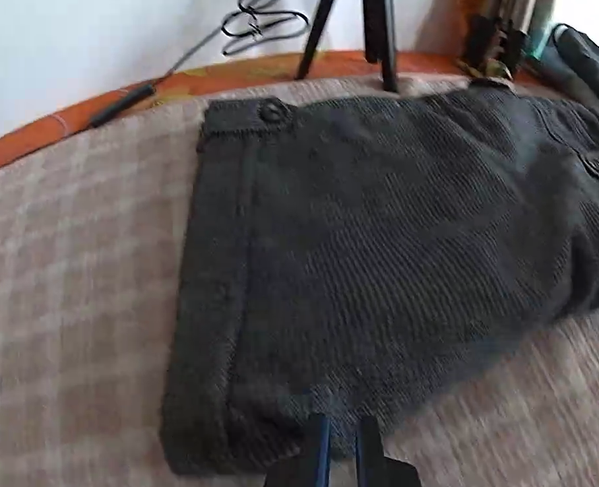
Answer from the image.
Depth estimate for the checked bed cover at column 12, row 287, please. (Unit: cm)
20.9

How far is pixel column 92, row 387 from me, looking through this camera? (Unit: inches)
6.6

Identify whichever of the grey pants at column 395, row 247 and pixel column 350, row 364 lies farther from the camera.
grey pants at column 395, row 247

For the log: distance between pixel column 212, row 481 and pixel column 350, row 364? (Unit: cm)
7.5

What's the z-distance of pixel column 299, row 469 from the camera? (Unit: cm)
8.3

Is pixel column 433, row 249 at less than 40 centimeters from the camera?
Yes

